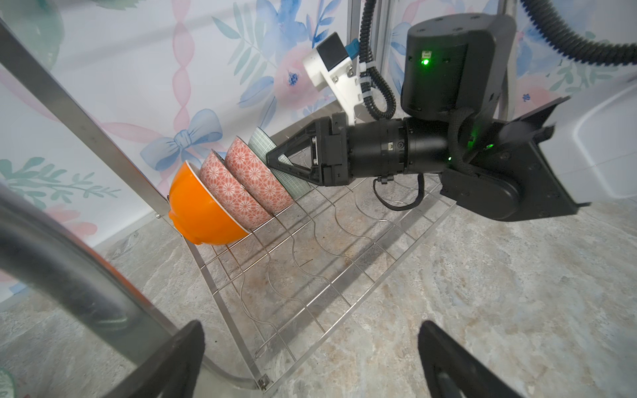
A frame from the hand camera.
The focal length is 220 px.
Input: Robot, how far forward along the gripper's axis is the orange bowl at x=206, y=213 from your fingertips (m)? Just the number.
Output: 0.160
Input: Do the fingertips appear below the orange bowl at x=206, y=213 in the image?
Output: yes
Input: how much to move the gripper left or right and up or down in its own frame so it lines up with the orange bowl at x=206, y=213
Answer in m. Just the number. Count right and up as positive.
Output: [-0.117, -0.034]
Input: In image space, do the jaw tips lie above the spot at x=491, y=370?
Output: yes
